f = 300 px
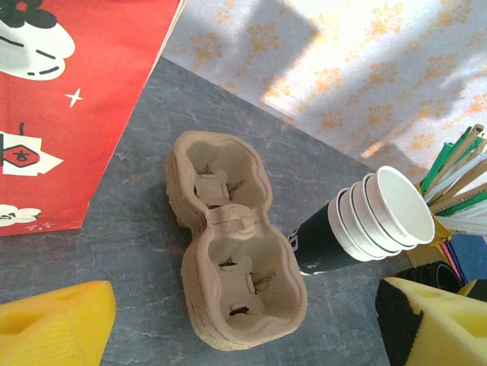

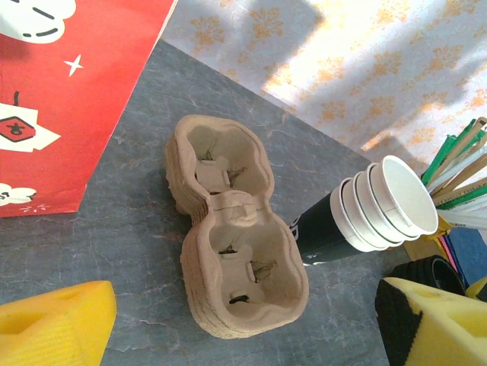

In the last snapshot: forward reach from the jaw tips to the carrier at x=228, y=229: 6.2 in.
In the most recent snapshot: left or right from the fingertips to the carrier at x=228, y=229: Left.
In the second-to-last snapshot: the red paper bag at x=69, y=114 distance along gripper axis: 3.2 in.
